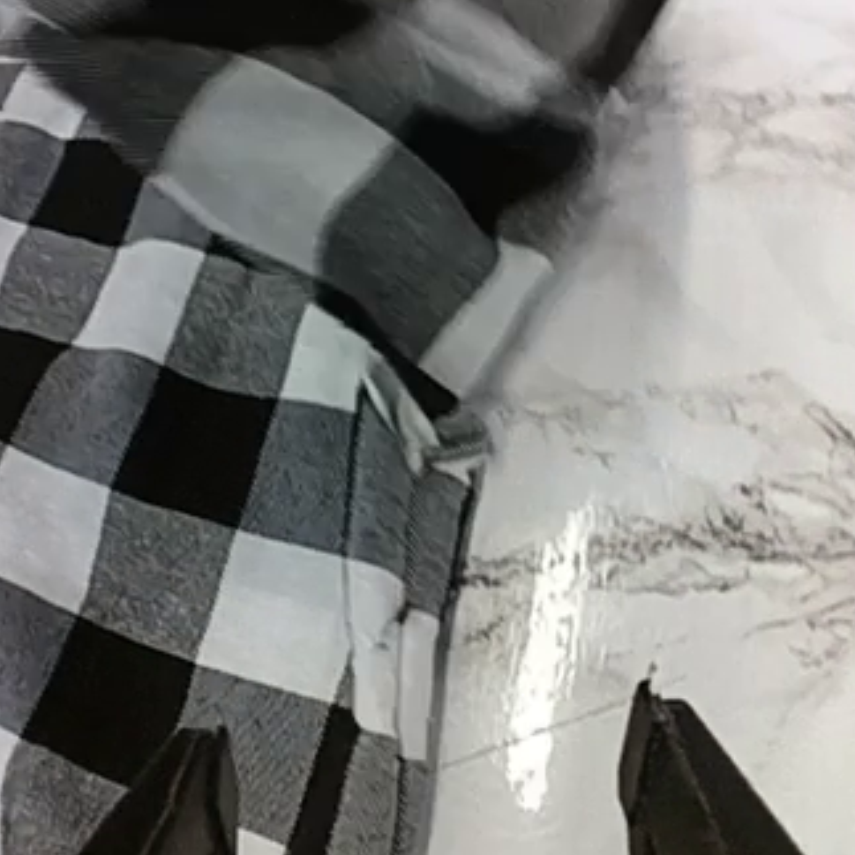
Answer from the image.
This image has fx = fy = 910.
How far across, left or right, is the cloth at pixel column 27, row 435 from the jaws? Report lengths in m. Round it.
For the cloth at pixel column 27, row 435: 0.11m left.

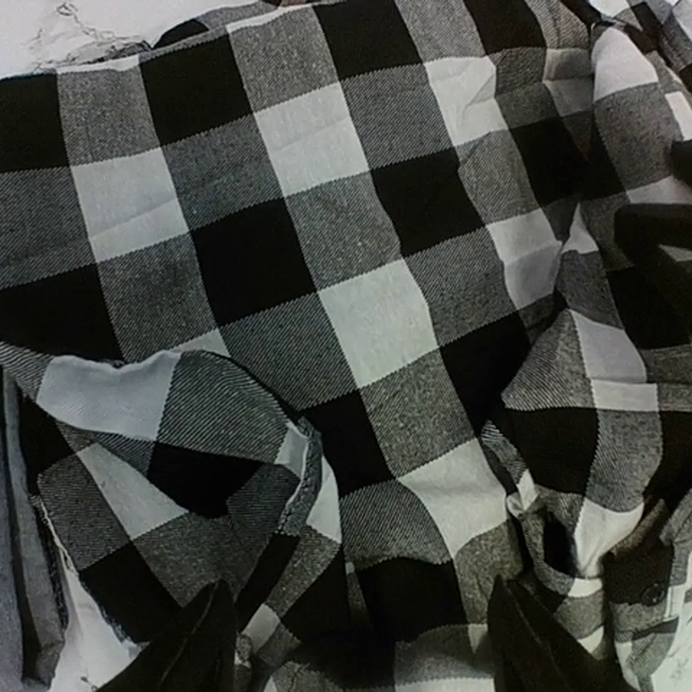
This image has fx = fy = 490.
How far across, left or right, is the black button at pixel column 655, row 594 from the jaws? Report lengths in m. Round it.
For the black button at pixel column 655, row 594: 0.12m right.

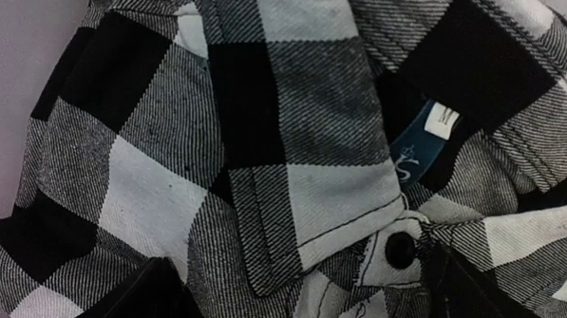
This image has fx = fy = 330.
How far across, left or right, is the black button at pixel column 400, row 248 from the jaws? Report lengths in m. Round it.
For the black button at pixel column 400, row 248: 0.03m right.

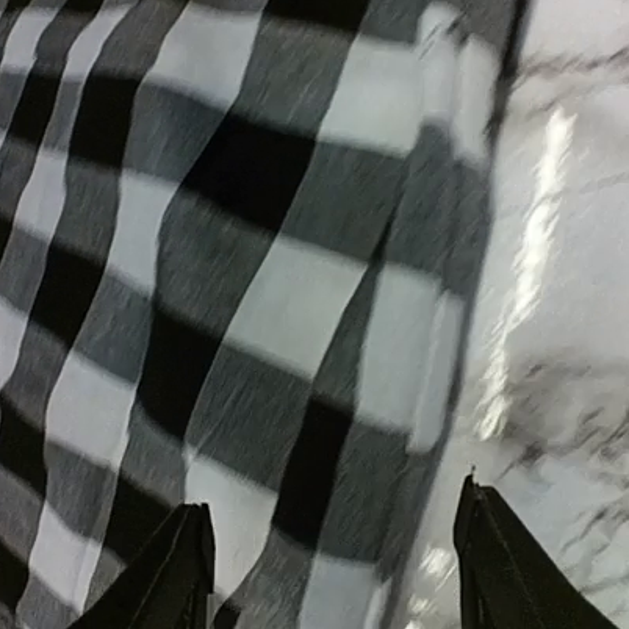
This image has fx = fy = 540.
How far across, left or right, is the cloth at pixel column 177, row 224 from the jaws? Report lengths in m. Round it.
For the cloth at pixel column 177, row 224: 0.05m left.

